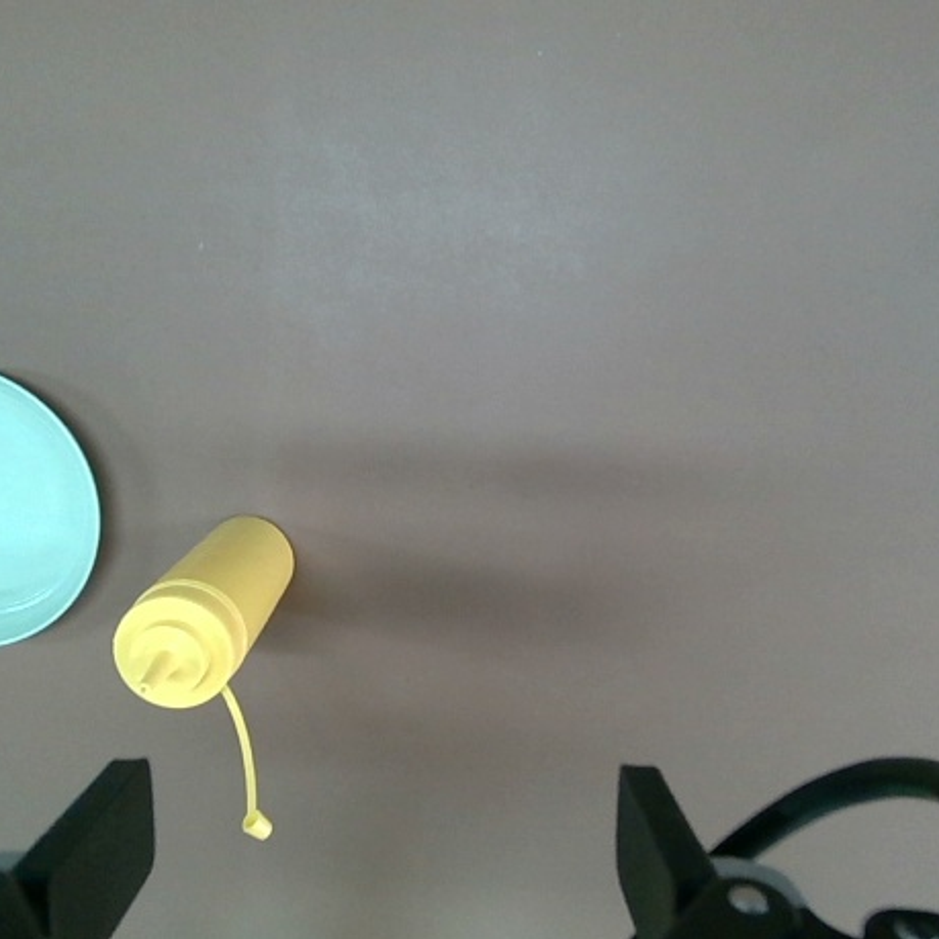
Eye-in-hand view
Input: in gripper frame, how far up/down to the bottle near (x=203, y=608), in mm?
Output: 25 mm down
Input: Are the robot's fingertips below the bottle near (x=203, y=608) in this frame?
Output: Yes
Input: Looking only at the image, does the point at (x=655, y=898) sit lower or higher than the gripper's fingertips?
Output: Lower
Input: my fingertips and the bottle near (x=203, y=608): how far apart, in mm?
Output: About 258 mm
